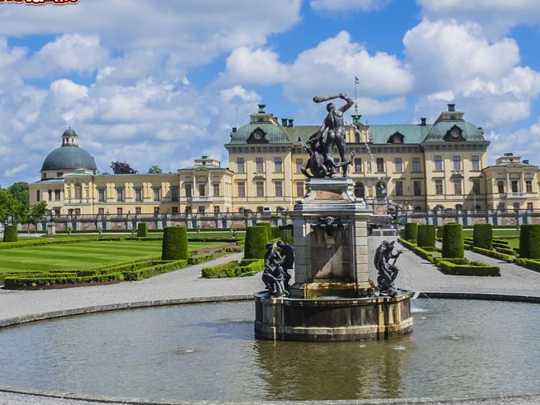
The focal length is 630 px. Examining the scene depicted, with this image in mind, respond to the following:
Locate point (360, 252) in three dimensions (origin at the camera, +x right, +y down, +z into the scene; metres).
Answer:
(2.20, 1.22, 15.27)

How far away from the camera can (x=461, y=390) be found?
10.1 metres

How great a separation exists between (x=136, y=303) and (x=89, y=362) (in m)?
7.90

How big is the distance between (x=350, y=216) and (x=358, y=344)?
315 centimetres

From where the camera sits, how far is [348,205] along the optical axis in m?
15.3

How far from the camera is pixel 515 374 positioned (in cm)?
1104

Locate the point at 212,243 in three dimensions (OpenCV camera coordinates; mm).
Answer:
(-5309, 3837, 59295)

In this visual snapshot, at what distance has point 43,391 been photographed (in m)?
10.2

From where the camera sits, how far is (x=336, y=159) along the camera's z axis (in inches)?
677

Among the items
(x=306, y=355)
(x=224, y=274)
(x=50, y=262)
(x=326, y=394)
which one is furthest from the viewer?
(x=50, y=262)

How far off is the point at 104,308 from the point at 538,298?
13.9m

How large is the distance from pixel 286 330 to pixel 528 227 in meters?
23.0

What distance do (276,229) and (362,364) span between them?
39.6 meters

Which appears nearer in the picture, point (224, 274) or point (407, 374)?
point (407, 374)

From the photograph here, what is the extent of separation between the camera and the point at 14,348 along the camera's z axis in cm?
1501

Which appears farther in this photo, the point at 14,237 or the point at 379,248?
the point at 14,237

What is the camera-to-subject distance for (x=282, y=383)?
1107cm

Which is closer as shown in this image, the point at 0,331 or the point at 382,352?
the point at 382,352

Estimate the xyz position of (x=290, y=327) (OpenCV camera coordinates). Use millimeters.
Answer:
(466, 2894, 14585)

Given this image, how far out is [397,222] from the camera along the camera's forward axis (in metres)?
77.6

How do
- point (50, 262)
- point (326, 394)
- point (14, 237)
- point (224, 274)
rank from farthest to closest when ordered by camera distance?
point (14, 237) → point (50, 262) → point (224, 274) → point (326, 394)

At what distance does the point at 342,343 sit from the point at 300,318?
44.9 inches

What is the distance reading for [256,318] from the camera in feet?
50.6
